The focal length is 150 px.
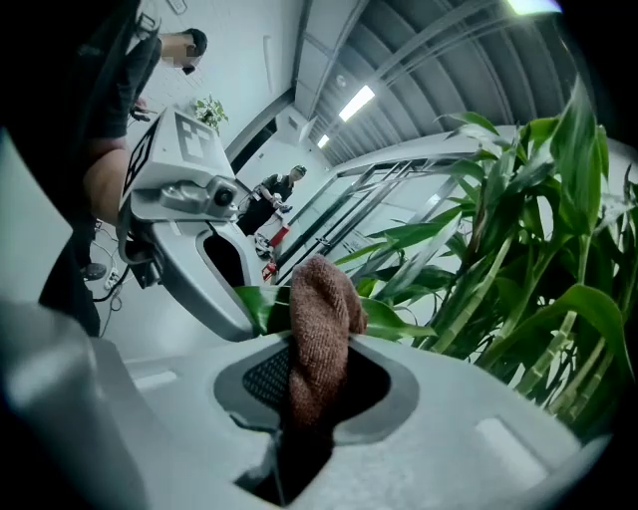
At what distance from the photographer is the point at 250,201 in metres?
1.843

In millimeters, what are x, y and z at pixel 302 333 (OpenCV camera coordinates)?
(-10, 42, 76)

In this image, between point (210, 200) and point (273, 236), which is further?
point (273, 236)

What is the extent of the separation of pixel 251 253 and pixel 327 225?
2091 millimetres

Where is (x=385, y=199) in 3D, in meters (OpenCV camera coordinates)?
(0.680, -0.604, 1.480)

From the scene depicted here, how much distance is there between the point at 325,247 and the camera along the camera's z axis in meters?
1.713

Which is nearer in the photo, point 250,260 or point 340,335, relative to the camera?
point 340,335

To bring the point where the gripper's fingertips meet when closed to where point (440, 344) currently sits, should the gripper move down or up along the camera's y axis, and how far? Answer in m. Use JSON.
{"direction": "down", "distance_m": 0.041}

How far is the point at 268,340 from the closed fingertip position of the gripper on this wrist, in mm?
36

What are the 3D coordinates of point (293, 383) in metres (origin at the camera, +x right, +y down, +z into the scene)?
(-0.016, 0.074, 0.072)

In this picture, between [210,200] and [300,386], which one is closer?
[300,386]

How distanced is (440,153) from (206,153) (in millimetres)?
1873

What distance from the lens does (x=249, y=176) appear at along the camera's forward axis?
385.3 cm

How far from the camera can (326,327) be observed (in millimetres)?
77

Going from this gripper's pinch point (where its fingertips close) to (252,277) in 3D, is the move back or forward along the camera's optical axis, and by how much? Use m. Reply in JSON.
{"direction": "forward", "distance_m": 0.024}

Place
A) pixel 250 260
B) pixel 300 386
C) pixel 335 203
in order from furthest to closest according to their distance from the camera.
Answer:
pixel 335 203, pixel 250 260, pixel 300 386

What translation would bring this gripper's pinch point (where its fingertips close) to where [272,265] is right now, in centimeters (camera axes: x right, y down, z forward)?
(-64.6, 6.9, 186.6)

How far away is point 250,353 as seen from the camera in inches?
2.44

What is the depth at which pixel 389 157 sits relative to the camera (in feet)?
6.736

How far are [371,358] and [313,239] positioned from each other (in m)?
2.191

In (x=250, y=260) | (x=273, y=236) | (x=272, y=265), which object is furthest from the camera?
(x=273, y=236)

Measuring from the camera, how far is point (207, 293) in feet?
0.266

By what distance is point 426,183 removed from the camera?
1.130m

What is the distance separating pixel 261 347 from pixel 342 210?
221.7cm

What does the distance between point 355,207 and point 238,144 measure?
3353 mm

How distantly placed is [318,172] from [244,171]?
85.38 inches

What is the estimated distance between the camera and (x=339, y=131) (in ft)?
10.179
